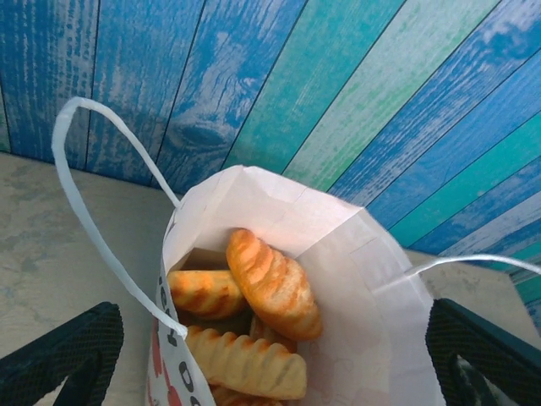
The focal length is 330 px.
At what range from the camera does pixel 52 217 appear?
1.376 feet

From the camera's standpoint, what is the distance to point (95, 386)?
83 millimetres

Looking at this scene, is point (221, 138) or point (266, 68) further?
point (221, 138)

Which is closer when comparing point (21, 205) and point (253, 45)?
point (253, 45)

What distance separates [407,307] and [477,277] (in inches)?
24.73

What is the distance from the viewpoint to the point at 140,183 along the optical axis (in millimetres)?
528

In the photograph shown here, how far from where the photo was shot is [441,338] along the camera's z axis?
0.288 feet

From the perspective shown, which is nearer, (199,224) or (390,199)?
(199,224)

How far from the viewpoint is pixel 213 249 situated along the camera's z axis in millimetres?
349

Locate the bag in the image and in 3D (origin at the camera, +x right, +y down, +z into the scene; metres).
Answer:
(355,279), at (0.080, 0.073, 0.315)

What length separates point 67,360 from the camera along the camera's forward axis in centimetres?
7.2

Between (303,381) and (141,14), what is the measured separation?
1.249 ft

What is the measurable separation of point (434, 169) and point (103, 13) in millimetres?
516

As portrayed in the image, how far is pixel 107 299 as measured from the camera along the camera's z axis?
1.292ft

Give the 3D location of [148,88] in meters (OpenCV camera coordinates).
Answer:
(-0.152, -0.141, 0.403)

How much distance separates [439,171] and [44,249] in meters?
0.593

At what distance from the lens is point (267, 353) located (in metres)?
0.266

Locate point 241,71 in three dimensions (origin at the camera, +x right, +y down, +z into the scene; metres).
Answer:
(-0.037, -0.158, 0.395)
